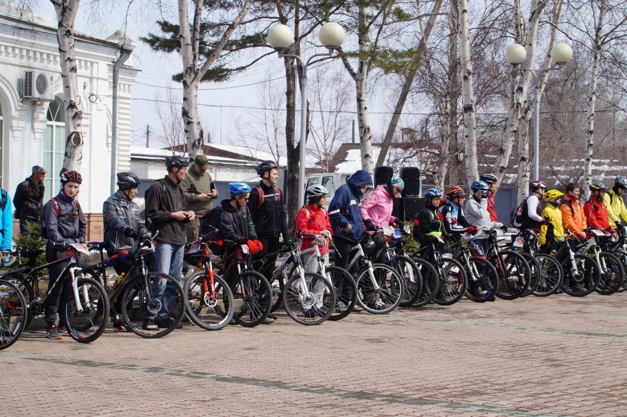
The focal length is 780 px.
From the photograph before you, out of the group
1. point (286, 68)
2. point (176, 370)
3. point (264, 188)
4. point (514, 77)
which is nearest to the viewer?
point (176, 370)

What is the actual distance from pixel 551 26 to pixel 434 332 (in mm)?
16448

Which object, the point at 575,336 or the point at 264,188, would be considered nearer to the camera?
the point at 575,336

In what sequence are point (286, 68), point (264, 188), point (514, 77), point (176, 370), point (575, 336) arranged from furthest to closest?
point (286, 68) → point (514, 77) → point (264, 188) → point (575, 336) → point (176, 370)

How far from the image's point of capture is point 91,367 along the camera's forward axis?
679cm

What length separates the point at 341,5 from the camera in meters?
19.3

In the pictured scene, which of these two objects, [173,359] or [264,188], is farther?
[264,188]

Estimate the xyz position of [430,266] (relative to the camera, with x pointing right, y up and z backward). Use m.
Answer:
(1.60, -0.79, -10.62)

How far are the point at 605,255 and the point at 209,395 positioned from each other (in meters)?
9.17

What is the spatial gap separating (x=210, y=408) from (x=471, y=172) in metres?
12.7

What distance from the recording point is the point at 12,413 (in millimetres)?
5176

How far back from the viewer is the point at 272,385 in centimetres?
605

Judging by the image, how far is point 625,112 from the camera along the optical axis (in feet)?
93.4

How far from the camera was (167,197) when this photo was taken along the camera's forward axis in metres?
8.88

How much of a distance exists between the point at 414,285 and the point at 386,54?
31.9 ft

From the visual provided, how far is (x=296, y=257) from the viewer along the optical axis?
955cm

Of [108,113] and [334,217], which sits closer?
[334,217]

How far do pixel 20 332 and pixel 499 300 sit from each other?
7.06 meters

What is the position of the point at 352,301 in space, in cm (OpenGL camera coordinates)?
(48, -114, -953)

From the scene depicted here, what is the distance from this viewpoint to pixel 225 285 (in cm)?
873

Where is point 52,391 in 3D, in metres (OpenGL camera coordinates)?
(-1.97, -1.38, -5.84)

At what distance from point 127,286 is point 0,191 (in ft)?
6.17

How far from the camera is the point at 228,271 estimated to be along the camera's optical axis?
9.41 m
